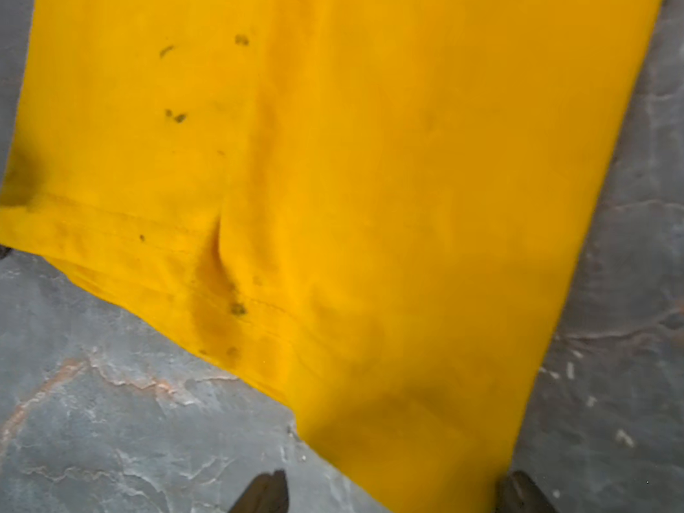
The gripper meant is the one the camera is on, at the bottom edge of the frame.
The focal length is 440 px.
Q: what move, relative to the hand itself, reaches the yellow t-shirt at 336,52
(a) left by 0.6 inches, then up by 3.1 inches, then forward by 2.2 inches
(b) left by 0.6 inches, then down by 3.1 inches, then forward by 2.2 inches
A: (a) left by 0.6 inches, then up by 3.1 inches, then forward by 2.2 inches
